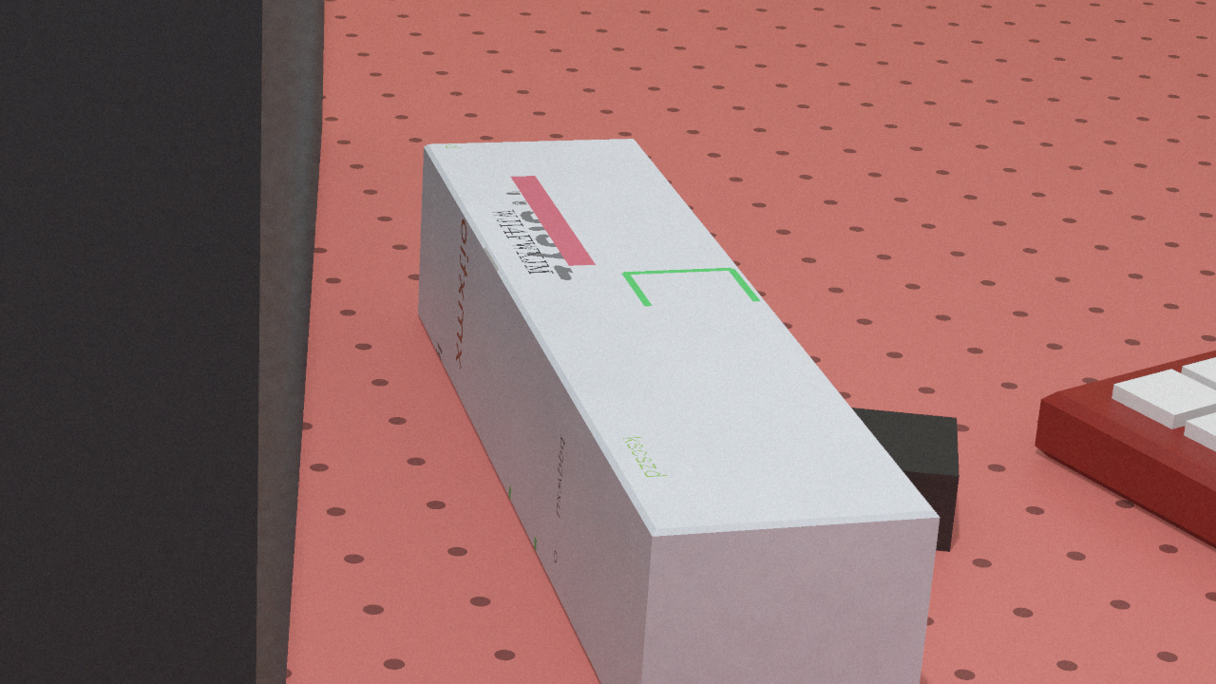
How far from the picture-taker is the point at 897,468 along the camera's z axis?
1.374ft

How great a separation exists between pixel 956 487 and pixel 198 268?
0.236 metres

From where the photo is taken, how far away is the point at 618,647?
41.6 centimetres

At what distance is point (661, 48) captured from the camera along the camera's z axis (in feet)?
2.501

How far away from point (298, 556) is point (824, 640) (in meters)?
0.103

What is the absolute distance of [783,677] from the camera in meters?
0.410

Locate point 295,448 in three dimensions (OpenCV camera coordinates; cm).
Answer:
(-5.4, 1.8, 45.7)

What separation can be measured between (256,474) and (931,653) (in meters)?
0.197

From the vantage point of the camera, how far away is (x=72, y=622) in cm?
28.0

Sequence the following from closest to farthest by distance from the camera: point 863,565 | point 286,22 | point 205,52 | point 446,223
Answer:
point 205,52 < point 286,22 < point 863,565 < point 446,223

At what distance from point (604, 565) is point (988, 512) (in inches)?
4.05

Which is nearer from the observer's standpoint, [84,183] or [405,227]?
[84,183]

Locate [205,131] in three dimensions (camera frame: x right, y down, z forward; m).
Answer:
(-0.039, -0.021, 0.259)

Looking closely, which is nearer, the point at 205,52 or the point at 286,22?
the point at 205,52

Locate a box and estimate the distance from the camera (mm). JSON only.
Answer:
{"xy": [665, 428], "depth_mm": 428}

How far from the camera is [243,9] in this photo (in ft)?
0.837

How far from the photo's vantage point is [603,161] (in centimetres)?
54.7

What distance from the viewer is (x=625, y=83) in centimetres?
73.0
